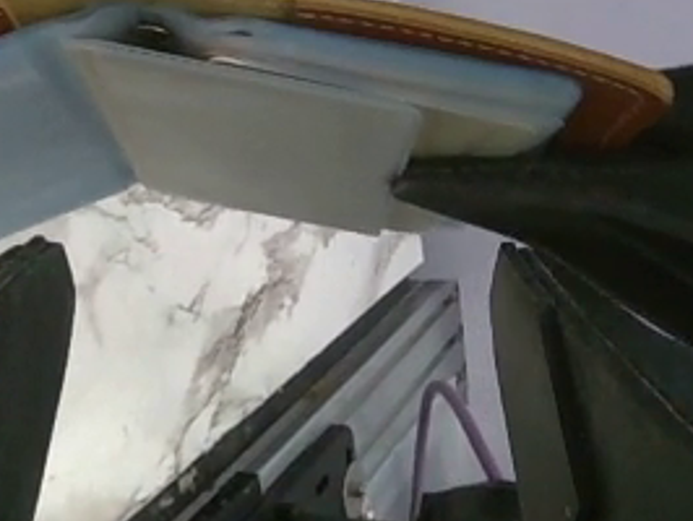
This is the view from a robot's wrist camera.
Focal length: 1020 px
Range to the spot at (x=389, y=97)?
~16.1 cm.
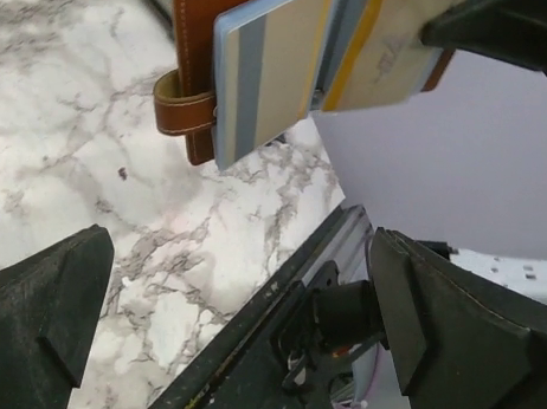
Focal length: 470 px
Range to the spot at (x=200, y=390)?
~33.0 cm.
